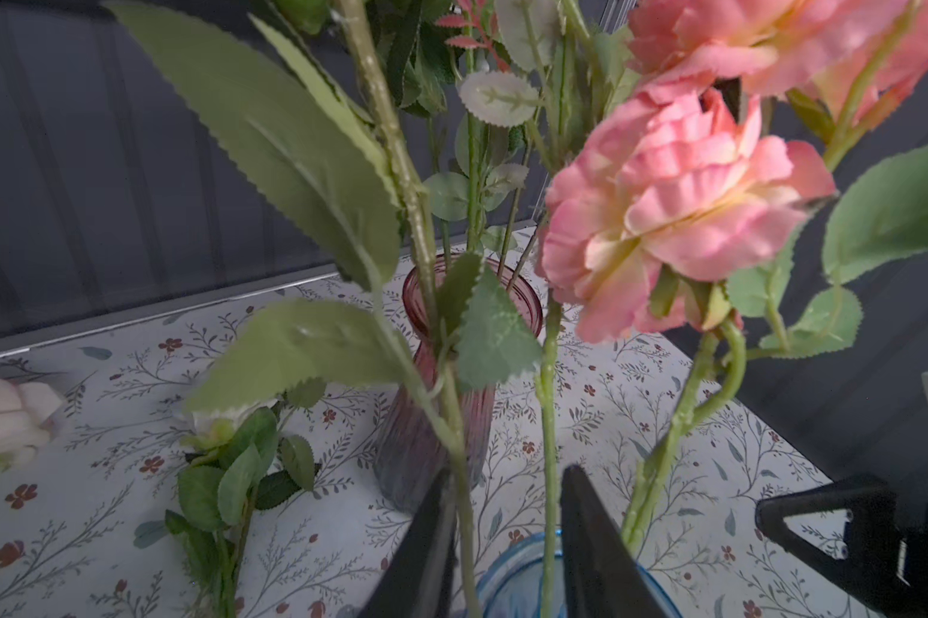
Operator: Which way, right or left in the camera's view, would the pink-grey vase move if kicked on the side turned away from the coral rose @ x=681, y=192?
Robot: right
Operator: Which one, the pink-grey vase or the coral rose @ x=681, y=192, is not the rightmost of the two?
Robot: the pink-grey vase
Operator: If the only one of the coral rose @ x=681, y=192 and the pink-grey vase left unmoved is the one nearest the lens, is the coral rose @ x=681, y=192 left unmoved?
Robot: yes
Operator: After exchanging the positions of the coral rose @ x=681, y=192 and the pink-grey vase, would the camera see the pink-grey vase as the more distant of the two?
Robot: no
